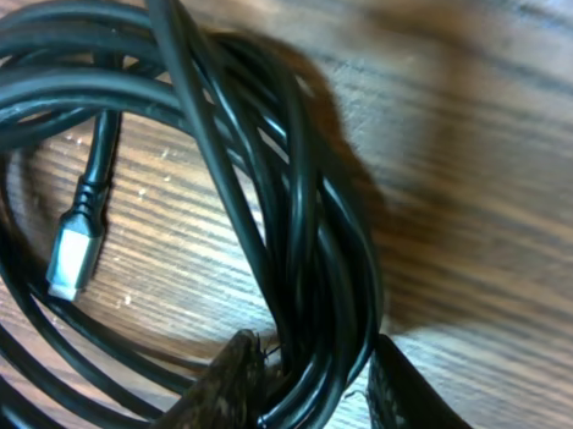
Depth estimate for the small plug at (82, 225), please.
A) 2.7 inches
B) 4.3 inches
B)
